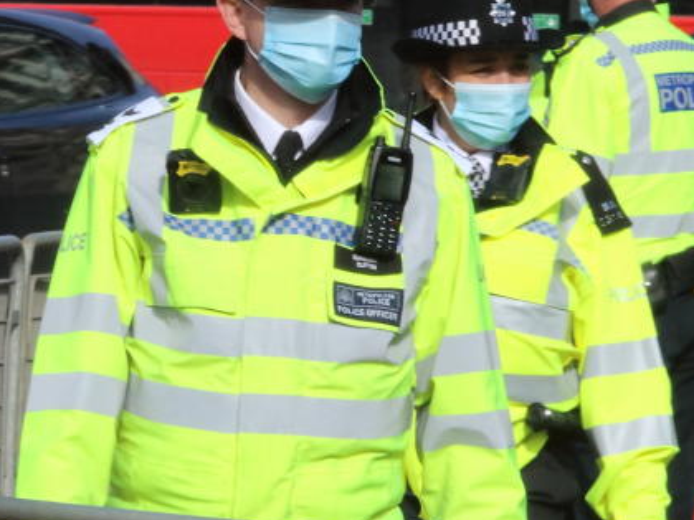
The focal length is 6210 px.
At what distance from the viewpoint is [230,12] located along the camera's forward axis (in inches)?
366

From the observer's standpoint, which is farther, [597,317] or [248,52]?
[597,317]

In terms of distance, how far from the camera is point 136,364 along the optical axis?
8899mm

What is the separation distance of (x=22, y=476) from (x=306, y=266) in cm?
51

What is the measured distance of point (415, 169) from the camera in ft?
29.8

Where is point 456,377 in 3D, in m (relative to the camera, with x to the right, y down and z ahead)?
(0.16, 0.17, 9.22)

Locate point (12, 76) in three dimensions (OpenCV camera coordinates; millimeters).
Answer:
(-1631, -894, 30364)

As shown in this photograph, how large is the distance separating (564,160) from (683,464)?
4019 mm

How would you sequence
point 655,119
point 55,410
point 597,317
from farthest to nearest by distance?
1. point 655,119
2. point 597,317
3. point 55,410

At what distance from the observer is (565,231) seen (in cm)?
1310

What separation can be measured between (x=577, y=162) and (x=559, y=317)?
0.39 meters

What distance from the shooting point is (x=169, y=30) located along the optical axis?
40.5 m

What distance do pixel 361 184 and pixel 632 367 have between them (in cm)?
390

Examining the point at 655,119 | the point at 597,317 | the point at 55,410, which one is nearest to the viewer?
the point at 55,410

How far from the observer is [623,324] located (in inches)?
508

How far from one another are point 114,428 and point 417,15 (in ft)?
14.4

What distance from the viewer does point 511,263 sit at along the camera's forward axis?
42.9ft

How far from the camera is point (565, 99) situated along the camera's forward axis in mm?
16531

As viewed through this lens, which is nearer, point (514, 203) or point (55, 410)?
point (55, 410)

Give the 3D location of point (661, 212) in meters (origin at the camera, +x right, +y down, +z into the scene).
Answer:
(0.85, -0.13, 16.68)

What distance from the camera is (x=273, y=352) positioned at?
8.75 meters

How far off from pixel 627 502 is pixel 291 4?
3.21 meters

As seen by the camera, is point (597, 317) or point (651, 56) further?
point (651, 56)
